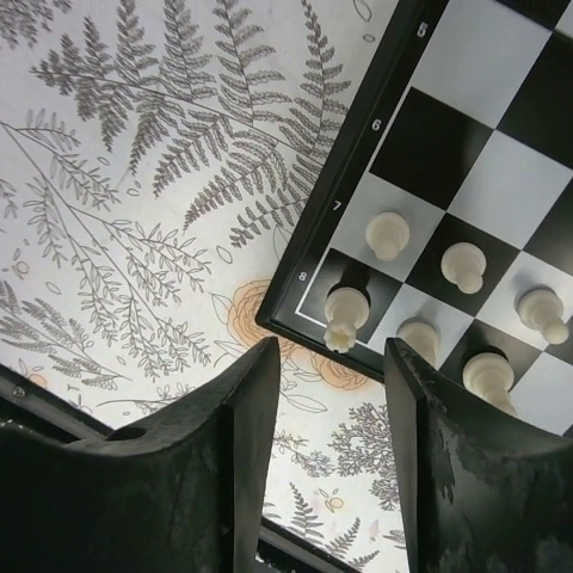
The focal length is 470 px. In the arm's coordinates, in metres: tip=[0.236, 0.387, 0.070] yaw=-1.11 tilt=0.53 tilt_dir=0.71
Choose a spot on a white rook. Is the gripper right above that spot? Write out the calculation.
White rook: at (344, 315)
Going straight down, the gripper lands at: (335, 331)
Gap right in the picture ≈ 0.001 m
Gap up in the picture ≈ 0.000 m
Picture right, in the arm's axes = (cos(yaw), sin(yaw)) = (cos(-1.11), sin(-1.11)) = (0.445, -0.896)
Picture up, in the arm's axes = (-sin(yaw), cos(yaw)) = (0.896, 0.445)
Move = gap right × picture right + gap up × picture up = 0.001 × (0.445, -0.896) + 0.000 × (0.896, 0.445) = (0.000, -0.001) m
Target = tip + move = (0.236, 0.387) + (0.000, -0.001) = (0.236, 0.386) m
Length of the move = √(0.000² + (-0.001)²) = 0.001 m
Lined up (within 0.02 m)? 0.001 < 0.02, so yes
